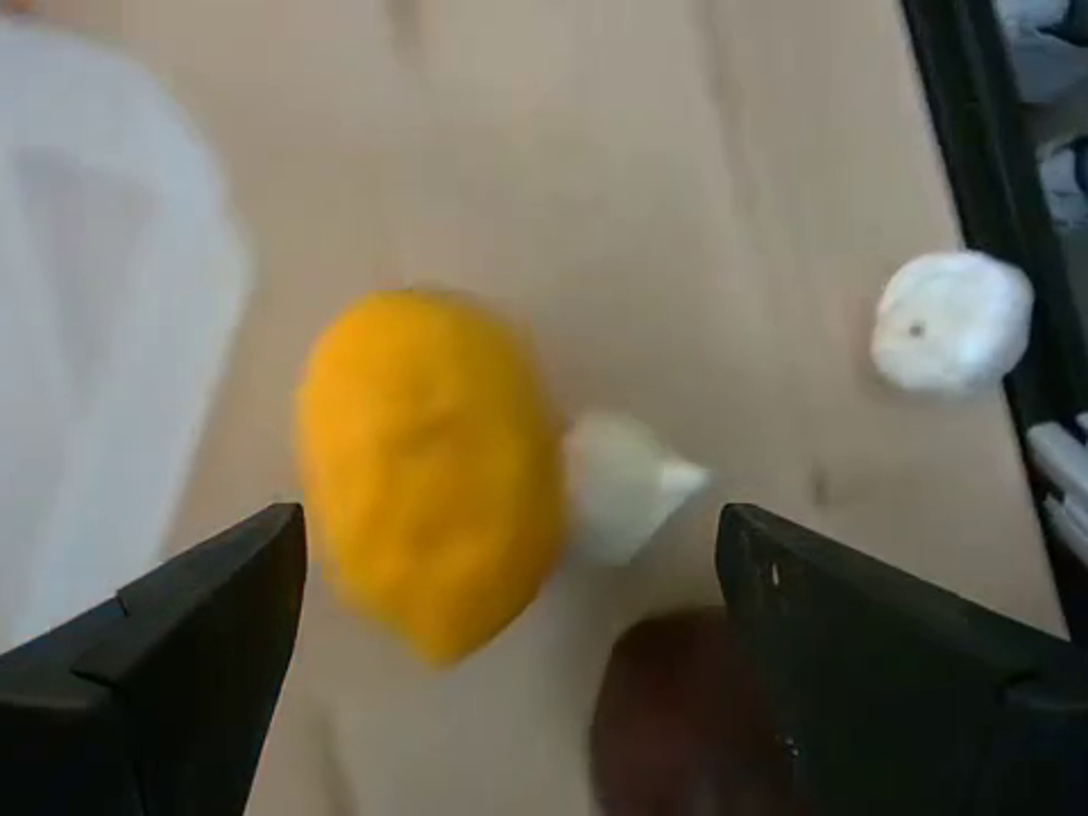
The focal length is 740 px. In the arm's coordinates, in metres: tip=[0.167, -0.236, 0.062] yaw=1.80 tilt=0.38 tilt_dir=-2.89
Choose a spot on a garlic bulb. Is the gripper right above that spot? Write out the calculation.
Garlic bulb: at (950, 323)
Going straight down, the gripper lands at: (509, 520)
Error right in the image ~ 0.098 m
Error up in the image ~ 0.041 m
Image right, in the arm's axes = (cos(yaw), sin(yaw)) = (cos(1.80), sin(1.80)) = (-0.227, 0.974)
Image up, in the arm's axes = (-sin(yaw), cos(yaw)) = (-0.974, -0.227)
Move = error right * image right + error up * image up = 0.098 * (-0.227, 0.974) + 0.041 * (-0.974, -0.227) = (-0.062, 0.086) m
New position = tip + move = (0.167, -0.236) + (-0.062, 0.086) = (0.105, -0.150) m
Distance to move = sqrt((-0.062)**2 + 0.086**2) = 0.106 m
Lined up (within 0.02 m)? 0.106 >= 0.02, so no
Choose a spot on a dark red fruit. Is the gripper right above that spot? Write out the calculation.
Dark red fruit: at (699, 715)
Going straight down, the gripper lands at: (509, 520)
Error right in the image ~ 0.038 m
Error up in the image ~ -0.040 m
Image right, in the arm's axes = (cos(yaw), sin(yaw)) = (cos(1.80), sin(1.80)) = (-0.227, 0.974)
Image up, in the arm's axes = (-sin(yaw), cos(yaw)) = (-0.974, -0.227)
Move = error right * image right + error up * image up = 0.038 * (-0.227, 0.974) + (-0.040) * (-0.974, -0.227) = (0.030, 0.046) m
New position = tip + move = (0.167, -0.236) + (0.030, 0.046) = (0.197, -0.190) m
Distance to move = sqrt(0.030**2 + 0.046**2) = 0.055 m
Lined up (within 0.02 m)? 0.055 >= 0.02, so no
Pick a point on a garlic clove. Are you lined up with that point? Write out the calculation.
Garlic clove: at (633, 481)
Going straight down, the gripper lands at: (509, 520)
Error right in the image ~ 0.034 m
Error up in the image ~ 0.004 m
Image right, in the arm's axes = (cos(yaw), sin(yaw)) = (cos(1.80), sin(1.80)) = (-0.227, 0.974)
Image up, in the arm's axes = (-sin(yaw), cos(yaw)) = (-0.974, -0.227)
Move = error right * image right + error up * image up = 0.034 * (-0.227, 0.974) + 0.004 * (-0.974, -0.227) = (-0.012, 0.032) m
New position = tip + move = (0.167, -0.236) + (-0.012, 0.032) = (0.155, -0.204) m
Distance to move = sqrt((-0.012)**2 + 0.032**2) = 0.034 m
Lined up (within 0.02 m)? 0.034 >= 0.02, so no
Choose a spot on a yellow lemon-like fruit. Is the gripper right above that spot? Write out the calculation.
Yellow lemon-like fruit: at (429, 499)
Going straight down, the gripper lands at: (509, 520)
Error right in the image ~ -0.014 m
Error up in the image ~ 0.004 m
Image right, in the arm's axes = (cos(yaw), sin(yaw)) = (cos(1.80), sin(1.80)) = (-0.227, 0.974)
Image up, in the arm's axes = (-sin(yaw), cos(yaw)) = (-0.974, -0.227)
Move = error right * image right + error up * image up = -0.014 * (-0.227, 0.974) + 0.004 * (-0.974, -0.227) = (-0.001, -0.015) m
New position = tip + move = (0.167, -0.236) + (-0.001, -0.015) = (0.166, -0.251) m
Distance to move = sqrt((-0.001)**2 + (-0.015)**2) = 0.015 m
Lined up (within 0.02 m)? 0.015 < 0.02, so yes
